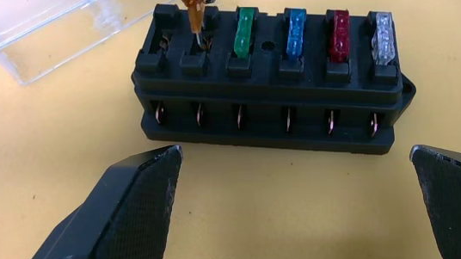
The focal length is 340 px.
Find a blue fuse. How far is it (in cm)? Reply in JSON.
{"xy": [298, 15], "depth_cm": 11.5}
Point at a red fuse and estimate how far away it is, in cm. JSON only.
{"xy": [340, 32], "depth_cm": 11.0}
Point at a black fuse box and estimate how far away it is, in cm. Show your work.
Pixel: (263, 98)
Edge pixels: (133, 73), (413, 84)
Size in the image = √((413 - 133)² + (84 - 73)²) = 280 px
True size ≈ 10.1 cm
Depth = focal length × true size / size in the image = 340 × 10.1 / 280 = 12.3 cm
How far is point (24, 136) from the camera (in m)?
0.14
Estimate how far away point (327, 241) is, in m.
0.11
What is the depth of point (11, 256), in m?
0.11
